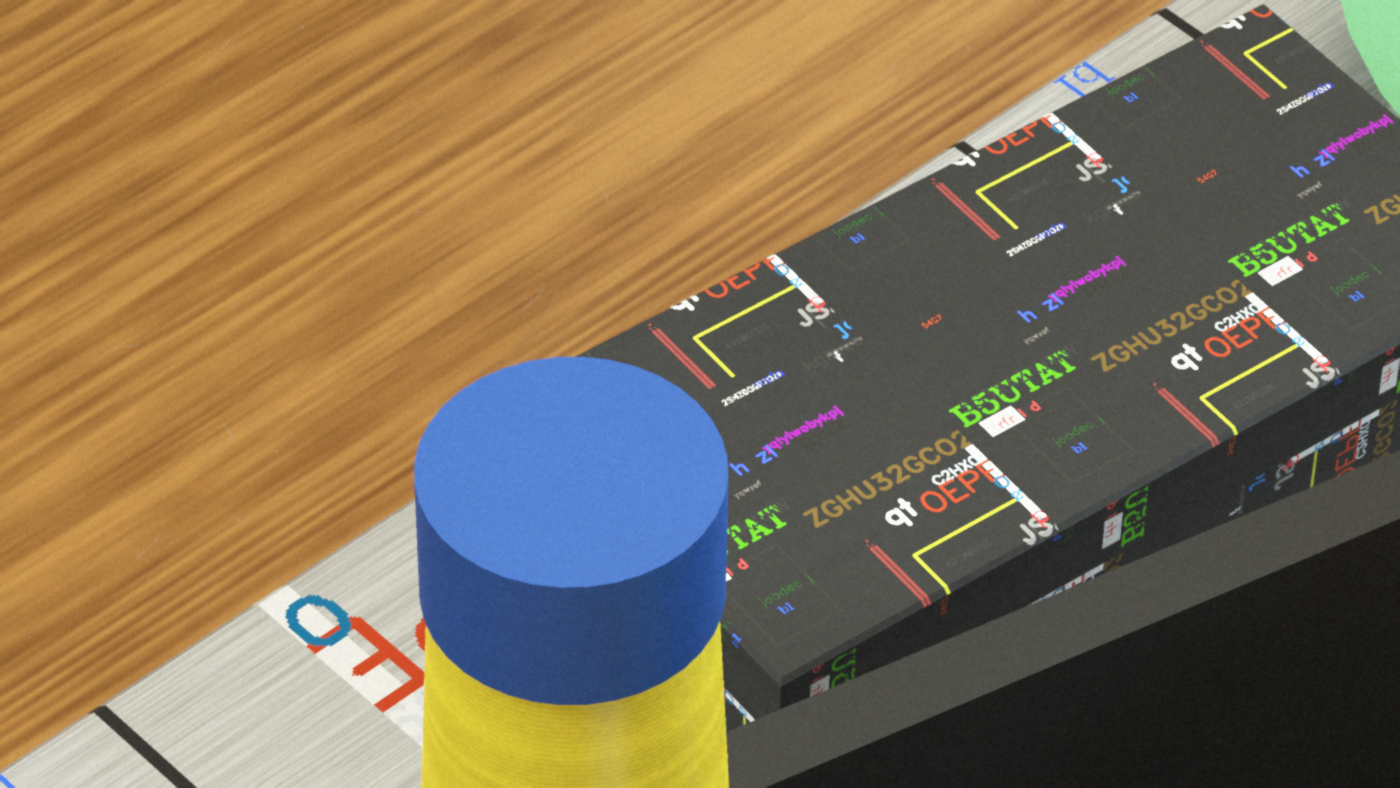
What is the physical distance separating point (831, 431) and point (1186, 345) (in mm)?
55

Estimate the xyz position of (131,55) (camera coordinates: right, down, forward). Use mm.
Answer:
(-214, -127, 2033)

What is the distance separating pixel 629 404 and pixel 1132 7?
155.2 centimetres

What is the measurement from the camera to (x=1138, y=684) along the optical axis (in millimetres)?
718

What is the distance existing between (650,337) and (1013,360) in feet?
0.17

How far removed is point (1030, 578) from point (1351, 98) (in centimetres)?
10.6

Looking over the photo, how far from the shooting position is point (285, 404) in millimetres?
1909

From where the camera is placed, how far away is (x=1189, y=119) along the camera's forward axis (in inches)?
32.40

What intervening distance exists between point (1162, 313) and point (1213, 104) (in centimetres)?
4.6

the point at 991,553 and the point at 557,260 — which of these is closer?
the point at 991,553

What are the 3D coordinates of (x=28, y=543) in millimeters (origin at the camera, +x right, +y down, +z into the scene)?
(-232, 52, 1863)

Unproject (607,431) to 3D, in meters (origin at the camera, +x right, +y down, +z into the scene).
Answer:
(-0.009, 0.004, 0.519)

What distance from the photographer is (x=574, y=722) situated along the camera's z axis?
520 mm

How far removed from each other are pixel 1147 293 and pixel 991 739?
0.11m

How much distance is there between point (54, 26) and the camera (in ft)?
6.71

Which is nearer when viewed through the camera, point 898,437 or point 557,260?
point 898,437

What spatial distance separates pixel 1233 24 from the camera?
838mm

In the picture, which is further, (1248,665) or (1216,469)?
(1216,469)

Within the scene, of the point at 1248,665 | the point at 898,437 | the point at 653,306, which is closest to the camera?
the point at 1248,665

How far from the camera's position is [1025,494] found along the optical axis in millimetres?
769

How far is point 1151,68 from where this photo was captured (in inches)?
32.70

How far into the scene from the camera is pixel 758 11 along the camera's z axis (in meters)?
2.05

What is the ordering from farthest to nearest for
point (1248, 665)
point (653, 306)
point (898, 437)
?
point (653, 306) > point (898, 437) > point (1248, 665)
